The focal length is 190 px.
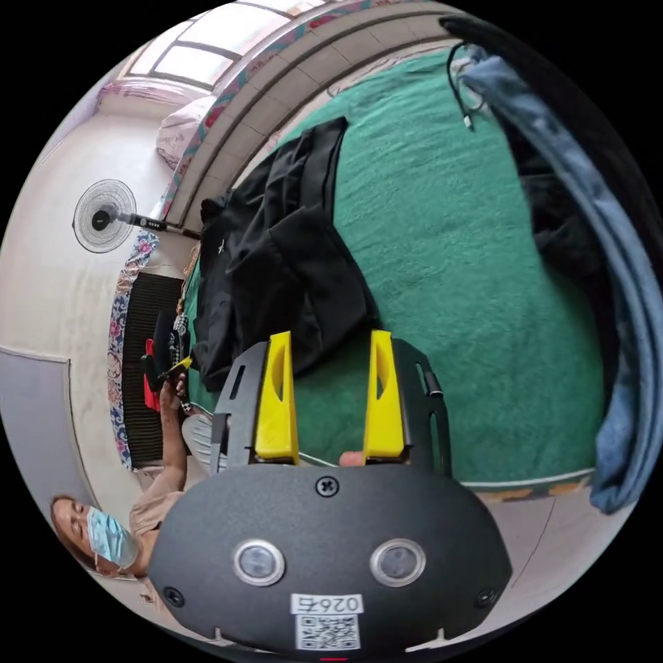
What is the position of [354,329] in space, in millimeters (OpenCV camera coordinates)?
(32, -3, 272)

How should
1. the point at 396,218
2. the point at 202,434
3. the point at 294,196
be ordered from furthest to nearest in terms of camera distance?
the point at 202,434, the point at 294,196, the point at 396,218

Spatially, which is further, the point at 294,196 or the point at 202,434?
the point at 202,434

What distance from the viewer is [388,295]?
0.855 feet

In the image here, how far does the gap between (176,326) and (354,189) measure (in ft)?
4.776

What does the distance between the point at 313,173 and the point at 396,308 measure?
0.384 metres

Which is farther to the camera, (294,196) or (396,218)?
(294,196)

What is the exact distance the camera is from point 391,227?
0.865 ft

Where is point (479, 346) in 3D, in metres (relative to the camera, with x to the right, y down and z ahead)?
(0.167, 0.015, 0.182)

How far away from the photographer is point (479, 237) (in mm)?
187

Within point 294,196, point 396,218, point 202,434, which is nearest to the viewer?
point 396,218

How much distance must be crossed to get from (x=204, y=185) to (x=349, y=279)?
7.211 feet

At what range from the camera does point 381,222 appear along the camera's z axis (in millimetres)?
275

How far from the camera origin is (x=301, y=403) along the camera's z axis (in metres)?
0.340

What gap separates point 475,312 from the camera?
0.618ft

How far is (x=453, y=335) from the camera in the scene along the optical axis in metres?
0.202

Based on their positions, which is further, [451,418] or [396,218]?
[396,218]

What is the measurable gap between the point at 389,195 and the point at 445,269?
162 millimetres

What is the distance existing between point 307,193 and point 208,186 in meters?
1.937

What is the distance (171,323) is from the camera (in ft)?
3.702

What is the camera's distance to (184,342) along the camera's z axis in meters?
1.167

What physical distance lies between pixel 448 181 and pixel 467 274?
153 mm

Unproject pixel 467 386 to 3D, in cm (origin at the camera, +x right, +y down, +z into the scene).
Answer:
(15.5, 6.2, 18.6)
